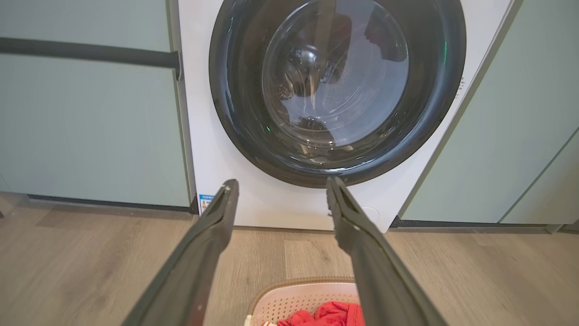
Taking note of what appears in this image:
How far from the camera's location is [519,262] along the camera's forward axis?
739 mm

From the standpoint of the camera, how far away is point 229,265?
0.594 meters

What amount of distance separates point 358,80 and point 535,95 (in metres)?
0.460

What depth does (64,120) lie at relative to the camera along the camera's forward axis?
0.465m

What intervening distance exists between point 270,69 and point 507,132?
63.4cm

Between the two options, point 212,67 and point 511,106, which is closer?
point 212,67

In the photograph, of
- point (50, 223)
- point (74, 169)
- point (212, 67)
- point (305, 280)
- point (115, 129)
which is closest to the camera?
point (212, 67)

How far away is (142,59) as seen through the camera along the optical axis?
409 millimetres

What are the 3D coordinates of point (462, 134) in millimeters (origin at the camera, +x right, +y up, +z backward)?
(444, 58, -553)

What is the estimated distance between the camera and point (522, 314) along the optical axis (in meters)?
0.579

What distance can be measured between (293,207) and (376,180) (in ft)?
0.776

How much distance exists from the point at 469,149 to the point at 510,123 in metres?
0.116

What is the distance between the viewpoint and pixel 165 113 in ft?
1.548

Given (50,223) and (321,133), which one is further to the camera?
(50,223)

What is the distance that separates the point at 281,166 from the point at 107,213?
0.597 meters

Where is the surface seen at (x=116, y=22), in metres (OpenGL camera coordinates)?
(-0.300, 0.234, -0.371)

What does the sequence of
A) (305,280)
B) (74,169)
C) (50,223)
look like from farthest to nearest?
(50,223), (74,169), (305,280)

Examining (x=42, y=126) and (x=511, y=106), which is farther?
(x=511, y=106)

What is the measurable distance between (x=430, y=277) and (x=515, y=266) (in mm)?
373

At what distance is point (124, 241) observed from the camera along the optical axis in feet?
1.999

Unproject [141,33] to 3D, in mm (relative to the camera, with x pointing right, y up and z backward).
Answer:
(-260, 219, -384)

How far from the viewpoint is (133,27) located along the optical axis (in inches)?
14.86

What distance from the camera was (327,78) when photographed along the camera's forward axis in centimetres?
46.0
